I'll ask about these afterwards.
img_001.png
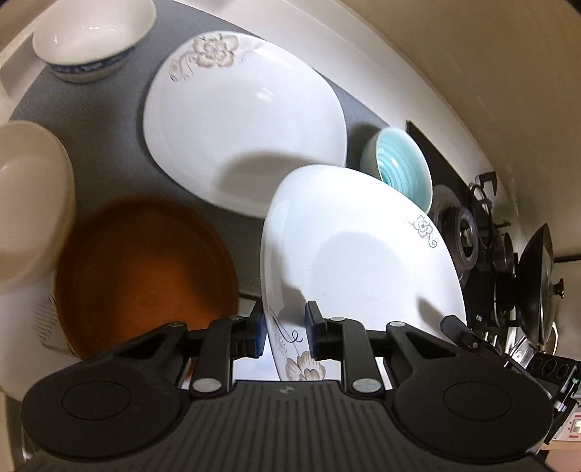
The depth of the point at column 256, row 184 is 0.241 m.
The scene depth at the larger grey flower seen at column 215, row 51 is 0.223 m.
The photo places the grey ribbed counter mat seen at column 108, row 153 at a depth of 0.184 m.
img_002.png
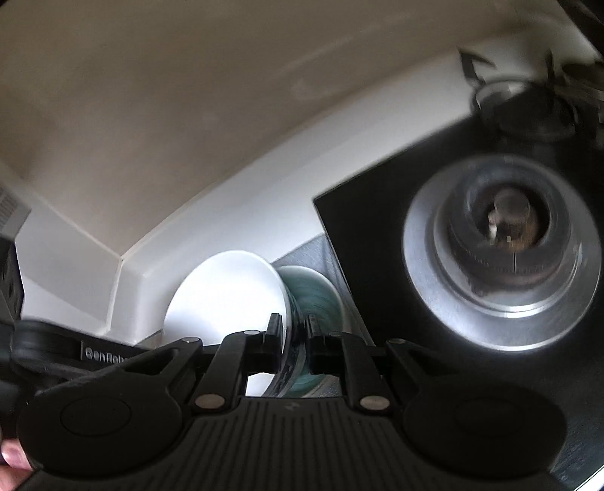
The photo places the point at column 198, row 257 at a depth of 0.422 m.
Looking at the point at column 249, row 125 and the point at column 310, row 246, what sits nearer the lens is the point at column 310, row 246.
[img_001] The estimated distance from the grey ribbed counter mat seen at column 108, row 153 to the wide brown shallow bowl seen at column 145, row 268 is 0.105 m.
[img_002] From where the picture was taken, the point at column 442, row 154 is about 0.292 m away.
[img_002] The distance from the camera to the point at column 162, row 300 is 0.416 m.
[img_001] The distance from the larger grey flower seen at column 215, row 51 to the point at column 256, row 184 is 0.156 m.
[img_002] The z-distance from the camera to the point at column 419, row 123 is 0.338 m.
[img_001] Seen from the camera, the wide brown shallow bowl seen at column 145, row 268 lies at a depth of 0.192 m.
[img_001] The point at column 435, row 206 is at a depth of 0.427 m.
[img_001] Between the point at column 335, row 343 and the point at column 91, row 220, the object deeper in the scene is the point at column 91, row 220.
